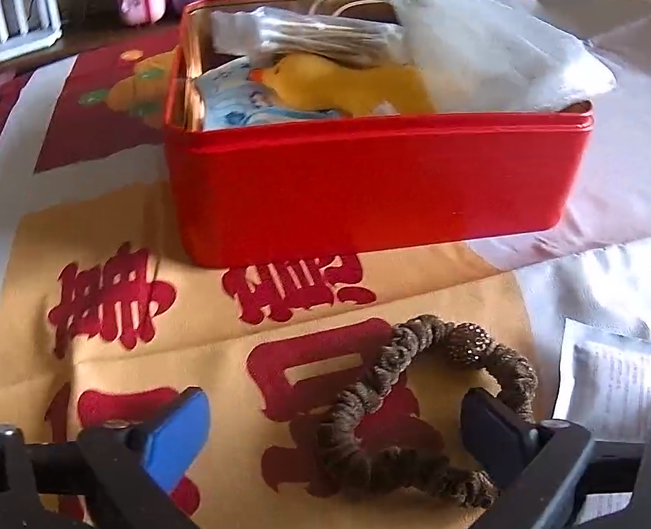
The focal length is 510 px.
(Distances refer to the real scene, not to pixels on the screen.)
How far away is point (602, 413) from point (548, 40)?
157 mm

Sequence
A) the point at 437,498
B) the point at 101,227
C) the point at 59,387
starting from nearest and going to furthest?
the point at 437,498 → the point at 59,387 → the point at 101,227

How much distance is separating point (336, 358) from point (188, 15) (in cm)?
23.6

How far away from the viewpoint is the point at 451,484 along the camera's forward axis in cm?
13.4

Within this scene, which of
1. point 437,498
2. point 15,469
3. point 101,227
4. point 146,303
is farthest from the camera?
point 101,227

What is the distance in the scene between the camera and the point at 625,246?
0.697 ft

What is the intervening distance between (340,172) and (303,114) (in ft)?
0.213

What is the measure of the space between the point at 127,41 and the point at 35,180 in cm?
21.5

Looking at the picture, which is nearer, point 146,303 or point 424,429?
point 424,429

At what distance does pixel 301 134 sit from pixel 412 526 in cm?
13.2

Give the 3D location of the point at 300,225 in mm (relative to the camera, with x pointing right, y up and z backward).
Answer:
(-10, 15, -202)

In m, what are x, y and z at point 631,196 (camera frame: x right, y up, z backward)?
(0.176, 0.040, -0.257)

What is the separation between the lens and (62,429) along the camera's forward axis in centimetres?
14.8

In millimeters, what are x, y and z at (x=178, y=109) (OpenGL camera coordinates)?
(-61, 64, -200)

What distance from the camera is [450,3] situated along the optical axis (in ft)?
0.770

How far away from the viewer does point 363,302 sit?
198 mm

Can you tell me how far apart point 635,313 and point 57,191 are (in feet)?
0.943

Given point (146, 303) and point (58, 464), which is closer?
point (58, 464)

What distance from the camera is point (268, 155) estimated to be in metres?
0.175

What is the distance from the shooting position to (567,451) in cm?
8.6

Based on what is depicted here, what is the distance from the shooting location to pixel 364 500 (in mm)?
141

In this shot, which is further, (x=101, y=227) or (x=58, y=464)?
(x=101, y=227)

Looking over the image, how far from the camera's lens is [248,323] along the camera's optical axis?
189mm
